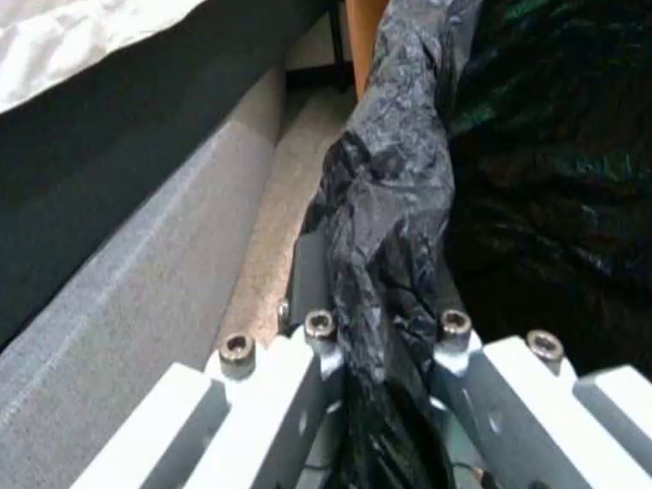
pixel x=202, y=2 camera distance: 0.51m
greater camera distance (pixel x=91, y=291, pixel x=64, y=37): pixel x=91, y=291
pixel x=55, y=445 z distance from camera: 0.32m
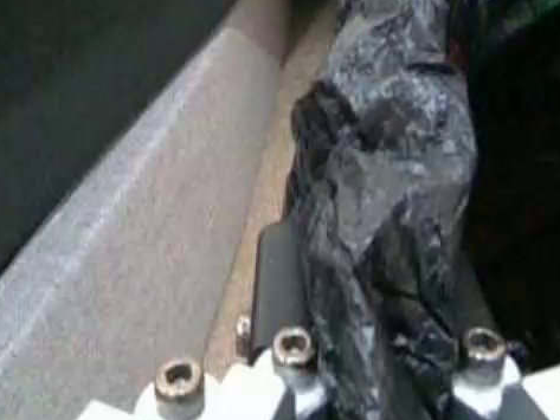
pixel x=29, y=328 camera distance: 0.35m
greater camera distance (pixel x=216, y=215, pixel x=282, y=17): pixel x=282, y=17
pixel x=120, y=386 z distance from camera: 0.42m
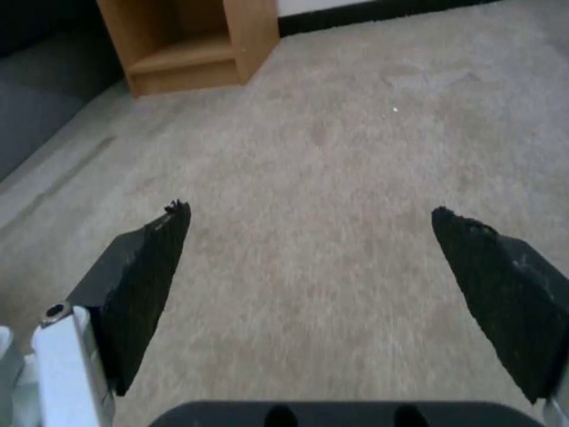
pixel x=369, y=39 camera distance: 0.82m
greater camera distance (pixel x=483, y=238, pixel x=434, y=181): pixel x=434, y=181
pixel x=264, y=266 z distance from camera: 0.36m
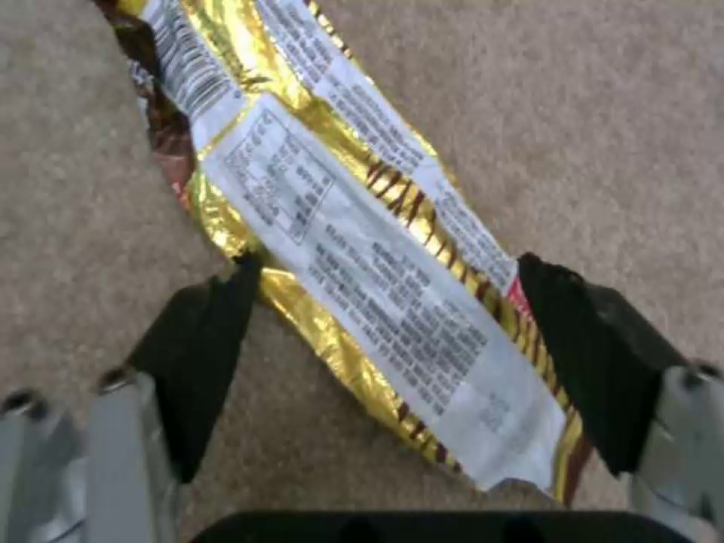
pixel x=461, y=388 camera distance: 0.12m
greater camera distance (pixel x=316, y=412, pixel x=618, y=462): pixel x=316, y=412
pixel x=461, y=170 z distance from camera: 0.16m
